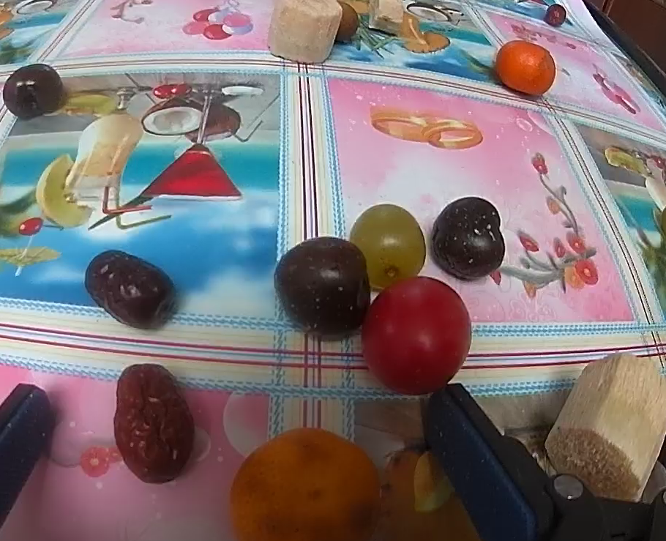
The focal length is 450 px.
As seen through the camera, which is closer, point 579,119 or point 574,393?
point 574,393

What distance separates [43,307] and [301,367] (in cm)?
7.9

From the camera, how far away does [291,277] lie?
11.3cm

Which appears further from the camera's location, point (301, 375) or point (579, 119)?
point (579, 119)

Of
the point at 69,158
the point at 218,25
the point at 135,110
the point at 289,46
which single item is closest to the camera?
the point at 69,158

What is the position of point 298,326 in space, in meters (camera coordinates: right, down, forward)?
(-0.010, 0.016, 0.127)

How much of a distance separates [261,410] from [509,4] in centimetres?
39.9

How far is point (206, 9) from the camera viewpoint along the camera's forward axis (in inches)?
9.28

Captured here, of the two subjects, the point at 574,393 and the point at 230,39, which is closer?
the point at 574,393

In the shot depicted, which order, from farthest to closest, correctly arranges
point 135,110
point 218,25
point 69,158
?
1. point 218,25
2. point 135,110
3. point 69,158

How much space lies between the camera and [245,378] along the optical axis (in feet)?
0.38

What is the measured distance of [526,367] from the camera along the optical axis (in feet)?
0.43

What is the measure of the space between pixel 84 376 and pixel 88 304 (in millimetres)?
23

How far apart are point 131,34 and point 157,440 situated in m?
0.22

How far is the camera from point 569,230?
6.77 inches

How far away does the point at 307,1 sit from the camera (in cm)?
18.5

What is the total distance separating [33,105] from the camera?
153 mm

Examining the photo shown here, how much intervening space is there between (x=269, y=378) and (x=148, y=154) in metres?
0.10

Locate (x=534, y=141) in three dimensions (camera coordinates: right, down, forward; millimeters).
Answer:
(103, -62, 202)

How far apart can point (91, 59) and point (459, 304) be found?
211mm

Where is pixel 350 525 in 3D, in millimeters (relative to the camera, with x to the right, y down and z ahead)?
(5, 48, 77)

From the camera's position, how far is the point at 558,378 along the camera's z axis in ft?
0.43

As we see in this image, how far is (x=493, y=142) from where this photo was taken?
0.639 ft
